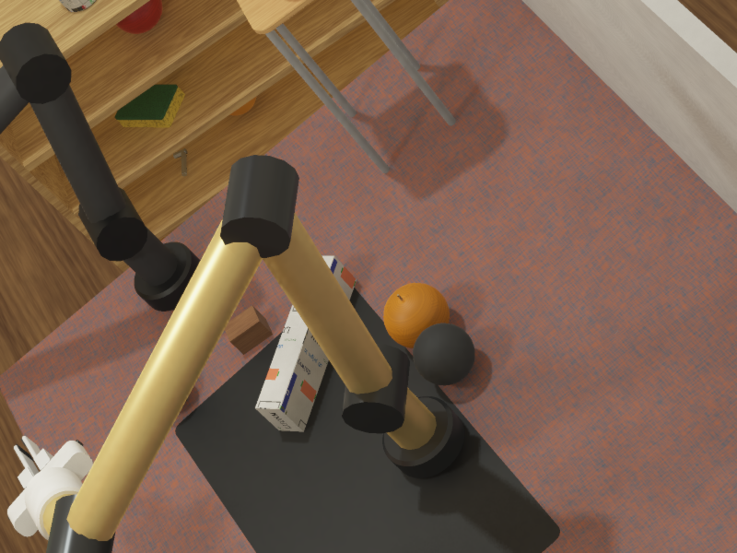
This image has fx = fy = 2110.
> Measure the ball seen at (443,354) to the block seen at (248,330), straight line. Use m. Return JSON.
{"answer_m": 0.30}
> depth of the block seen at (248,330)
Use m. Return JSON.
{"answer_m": 2.42}
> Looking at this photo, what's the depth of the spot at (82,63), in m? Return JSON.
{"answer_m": 3.28}
